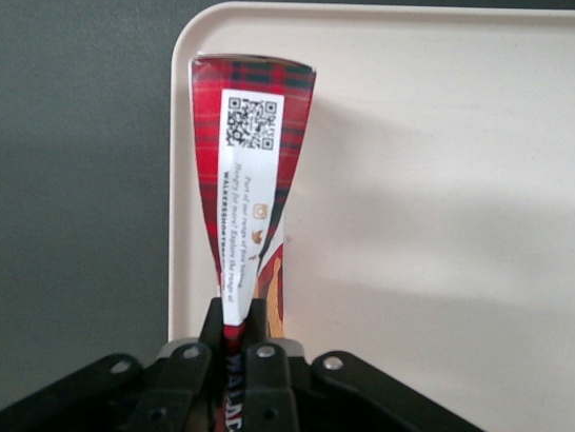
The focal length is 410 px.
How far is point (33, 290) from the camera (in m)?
0.27
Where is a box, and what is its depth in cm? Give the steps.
Position in the image: (246, 179)
Opposite edges: (252, 56), (252, 298)
Apparent size = 298 − 56 = 242 px
Physical size ≈ 7.2 cm
Depth = focal length × physical size / apparent size = 410 × 7.2 / 242 = 12.2 cm
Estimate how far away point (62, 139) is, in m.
0.25
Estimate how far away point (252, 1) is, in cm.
22.6
